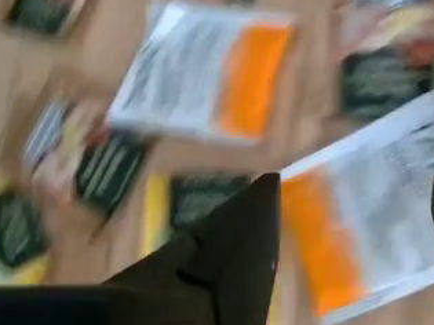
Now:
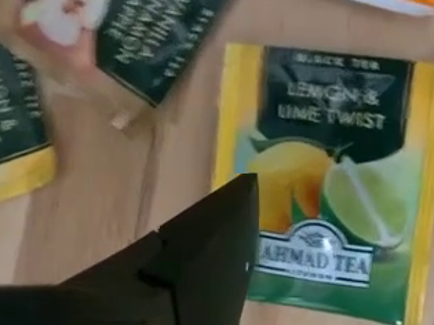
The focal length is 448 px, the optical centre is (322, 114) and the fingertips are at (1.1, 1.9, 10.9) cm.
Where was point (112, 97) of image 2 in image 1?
[82, 219]
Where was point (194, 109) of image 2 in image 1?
[131, 221]
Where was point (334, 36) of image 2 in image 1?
[208, 164]
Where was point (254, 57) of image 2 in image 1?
[163, 183]
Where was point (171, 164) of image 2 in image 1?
[117, 259]
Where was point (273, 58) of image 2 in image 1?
[174, 183]
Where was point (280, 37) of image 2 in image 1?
[178, 169]
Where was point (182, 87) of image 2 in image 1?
[123, 208]
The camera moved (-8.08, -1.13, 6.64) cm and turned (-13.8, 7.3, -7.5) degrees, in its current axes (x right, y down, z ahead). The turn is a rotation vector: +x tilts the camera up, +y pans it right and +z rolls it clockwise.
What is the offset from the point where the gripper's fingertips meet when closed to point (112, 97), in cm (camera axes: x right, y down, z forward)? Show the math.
In image 1: (82, 219)
Lens distortion: small
Corrected for the turn = (82, 219) rotated by (13.8, -7.3, 7.5) degrees = (3, 76)
Parallax in x = 3 − 112 = -109 px
Pixels from centre = 3 − 322 = -319 px
Depth = (focal length × move right − pixels from centre × move ahead) ÷ parallax = (448 × (-8.08) − (-319) × 6.64) ÷ (-109) = (-3619.84 − (-2118.16)) ÷ (-109) = -1501.68 ÷ (-109) = 13.8 cm
Right of the camera = (x − centre x) × depth ÷ focal length = (112 − 322) × 13.8 ÷ 448 = -6.5 cm
Down from the camera = (y − centre y) × depth ÷ focal length = (97 − 114) × 13.8 ÷ 448 = -0.5 cm
Offset = (right, down, depth) − fingertips = (-6.5, -0.5, 13.8) − (1.1, 1.9, 10.9) = (-7.6, -2.4, 2.9) cm
Between the fingers? no
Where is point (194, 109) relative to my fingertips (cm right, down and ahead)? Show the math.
In image 1: (131, 221)
Lens distortion: small
Corrected for the turn = (131, 221) rotated by (13.8, -7.3, 7.5) degrees = (58, 84)
Parallax in x = 58 − 194 = -136 px
Pixels from centre = 58 − 322 = -264 px
Depth = (focal length × move right − pixels from centre × move ahead) ÷ parallax = (448 × (-8.08) − (-264) × 6.64) ÷ (-136) = (-3619.84 − (-1752.96)) ÷ (-136) = -1866.88 ÷ (-136) = 13.7 cm
Right of the camera = (x − centre x) × depth ÷ focal length = (194 − 322) × 13.7 ÷ 448 = -3.9 cm
Down from the camera = (y − centre y) × depth ÷ focal length = (109 − 114) × 13.7 ÷ 448 = -0.2 cm
Offset = (right, down, depth) − fingertips = (-3.9, -0.2, 13.7) − (1.1, 1.9, 10.9) = (-5.0, -2.1, 2.8) cm
Between the fingers? no
